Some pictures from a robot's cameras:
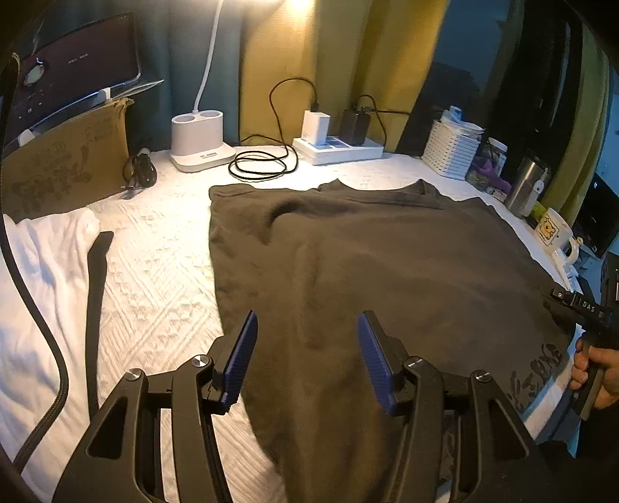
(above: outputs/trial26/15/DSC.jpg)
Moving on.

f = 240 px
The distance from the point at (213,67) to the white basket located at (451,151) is 50 centimeters.
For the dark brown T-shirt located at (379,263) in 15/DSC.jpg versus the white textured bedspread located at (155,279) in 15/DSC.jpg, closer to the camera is the white textured bedspread.
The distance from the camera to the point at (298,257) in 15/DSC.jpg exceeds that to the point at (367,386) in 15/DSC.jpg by 8 centimeters.
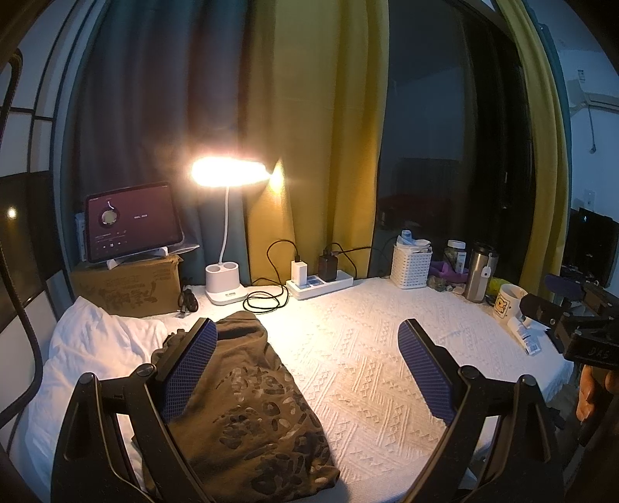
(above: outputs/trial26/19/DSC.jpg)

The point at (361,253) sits 69 centimeters from the camera.
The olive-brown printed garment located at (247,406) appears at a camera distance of 25 centimeters.
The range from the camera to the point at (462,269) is 68 centimeters.
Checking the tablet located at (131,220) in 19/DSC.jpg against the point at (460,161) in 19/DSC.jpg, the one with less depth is the tablet located at (131,220) in 19/DSC.jpg.
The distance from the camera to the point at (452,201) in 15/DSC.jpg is 36 centimeters.
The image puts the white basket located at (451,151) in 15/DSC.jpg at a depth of 42 centimeters.
